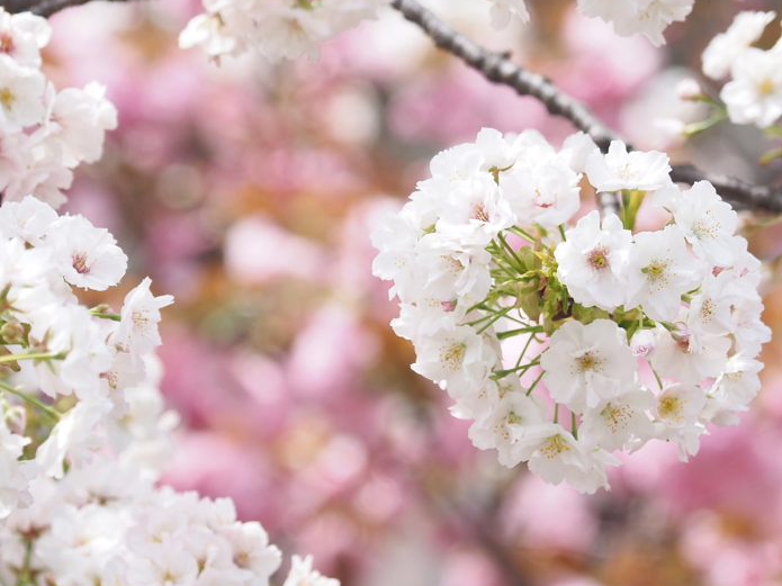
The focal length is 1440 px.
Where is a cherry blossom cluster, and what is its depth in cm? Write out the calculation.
Location: (573, 304)
Edges: (393, 214), (755, 389)
Apparent size = √((755 - 393)² + (389 - 214)²) = 402 px
Actual size ≈ 15.1 cm
Depth = focal length × actual size / apparent size = 1440 × 15.1 / 402 = 54.1 cm
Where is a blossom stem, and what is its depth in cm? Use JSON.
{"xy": [26, 357], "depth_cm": 51.5}
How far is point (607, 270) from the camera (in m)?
0.520
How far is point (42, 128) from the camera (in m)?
0.608
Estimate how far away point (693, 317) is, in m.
0.528
